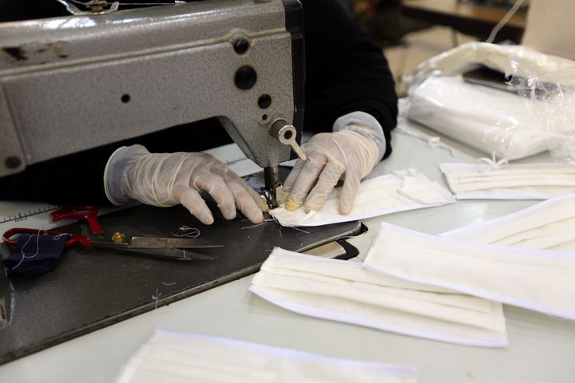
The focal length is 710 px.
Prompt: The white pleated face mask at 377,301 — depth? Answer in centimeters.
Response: 53 cm

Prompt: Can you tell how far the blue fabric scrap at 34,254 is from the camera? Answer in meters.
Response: 0.58 m

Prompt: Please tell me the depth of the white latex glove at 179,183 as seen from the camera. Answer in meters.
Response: 0.63 m

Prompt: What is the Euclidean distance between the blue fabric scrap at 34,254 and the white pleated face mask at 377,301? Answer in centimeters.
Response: 28 cm

